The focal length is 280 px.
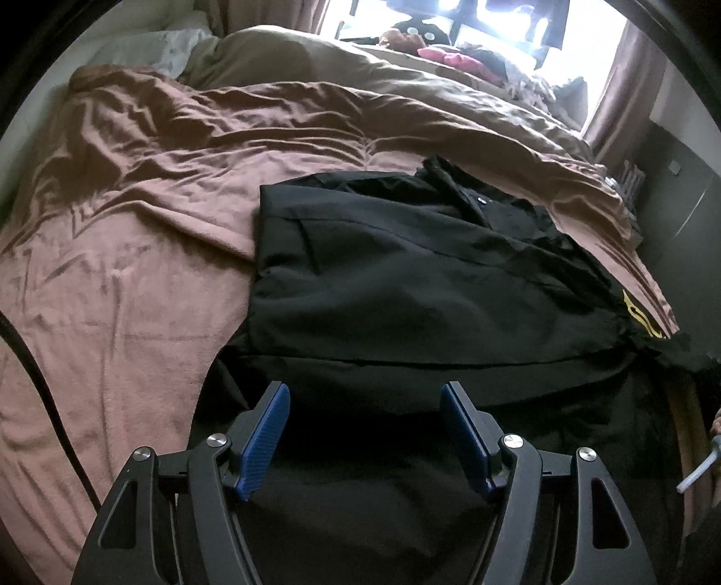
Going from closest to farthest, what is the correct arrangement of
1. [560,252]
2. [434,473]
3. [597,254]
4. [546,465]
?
1. [546,465]
2. [434,473]
3. [560,252]
4. [597,254]

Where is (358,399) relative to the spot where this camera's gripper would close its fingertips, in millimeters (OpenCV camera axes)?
(-2, 14, 18)

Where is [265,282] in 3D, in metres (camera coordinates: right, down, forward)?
(-0.068, -0.020, 0.186)

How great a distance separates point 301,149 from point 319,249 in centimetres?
26.5

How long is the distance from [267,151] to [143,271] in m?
0.27

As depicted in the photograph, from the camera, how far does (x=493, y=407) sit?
0.16 m

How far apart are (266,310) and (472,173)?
1.497 ft

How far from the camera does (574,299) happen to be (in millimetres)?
260

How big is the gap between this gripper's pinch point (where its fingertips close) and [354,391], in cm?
2.3

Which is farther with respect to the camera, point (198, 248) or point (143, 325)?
point (198, 248)

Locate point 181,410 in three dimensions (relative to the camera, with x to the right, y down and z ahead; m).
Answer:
(-0.114, 0.062, 0.139)

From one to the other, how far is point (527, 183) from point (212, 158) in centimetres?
59.8

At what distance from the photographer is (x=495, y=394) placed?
0.549 ft

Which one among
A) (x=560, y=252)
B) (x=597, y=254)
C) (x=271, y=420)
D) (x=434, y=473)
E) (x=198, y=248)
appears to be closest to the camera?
(x=271, y=420)

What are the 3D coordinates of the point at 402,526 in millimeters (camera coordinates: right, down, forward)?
(21, 113, 112)

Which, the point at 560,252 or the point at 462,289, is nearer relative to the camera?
the point at 462,289

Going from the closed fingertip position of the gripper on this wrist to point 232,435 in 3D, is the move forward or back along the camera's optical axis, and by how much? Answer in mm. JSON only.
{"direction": "back", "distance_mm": 55}

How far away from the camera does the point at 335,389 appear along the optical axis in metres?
0.15

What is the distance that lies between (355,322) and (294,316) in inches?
1.53

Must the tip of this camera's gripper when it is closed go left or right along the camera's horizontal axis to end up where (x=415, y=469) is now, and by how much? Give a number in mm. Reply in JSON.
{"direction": "right", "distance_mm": 30}

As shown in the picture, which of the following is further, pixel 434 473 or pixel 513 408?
pixel 513 408

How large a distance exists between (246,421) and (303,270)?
13.9 centimetres

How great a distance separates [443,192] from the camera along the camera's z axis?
0.32 meters

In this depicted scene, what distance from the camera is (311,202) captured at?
24.4 centimetres

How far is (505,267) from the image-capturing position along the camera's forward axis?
26.0 centimetres

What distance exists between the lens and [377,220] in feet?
0.80

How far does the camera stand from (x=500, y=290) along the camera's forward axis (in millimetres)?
235
